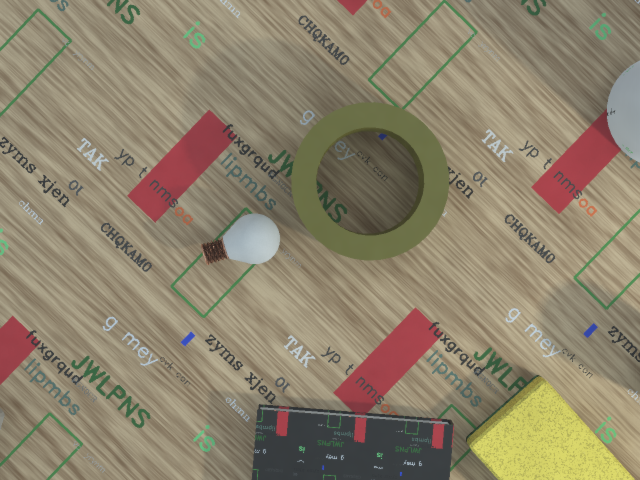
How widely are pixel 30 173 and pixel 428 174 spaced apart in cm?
29.5

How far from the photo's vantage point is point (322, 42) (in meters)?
0.89

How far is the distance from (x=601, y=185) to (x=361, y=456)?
26.7 cm

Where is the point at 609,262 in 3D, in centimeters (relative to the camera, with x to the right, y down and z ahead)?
(21.5, 1.7, 89.4)

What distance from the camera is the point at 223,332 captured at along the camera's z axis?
0.90m

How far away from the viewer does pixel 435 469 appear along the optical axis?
2.876 feet

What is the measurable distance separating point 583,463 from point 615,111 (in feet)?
0.83

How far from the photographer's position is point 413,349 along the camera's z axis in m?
0.90

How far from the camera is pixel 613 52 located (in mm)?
889

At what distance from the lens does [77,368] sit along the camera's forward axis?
0.90 meters

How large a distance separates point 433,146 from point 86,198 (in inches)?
10.23

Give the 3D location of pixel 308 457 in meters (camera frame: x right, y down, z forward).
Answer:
(-0.008, 0.159, 0.876)

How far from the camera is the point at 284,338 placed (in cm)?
89.6

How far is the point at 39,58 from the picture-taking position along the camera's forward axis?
889 millimetres

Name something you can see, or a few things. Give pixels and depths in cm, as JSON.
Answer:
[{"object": "bulb", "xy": [245, 241], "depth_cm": 85.7}]
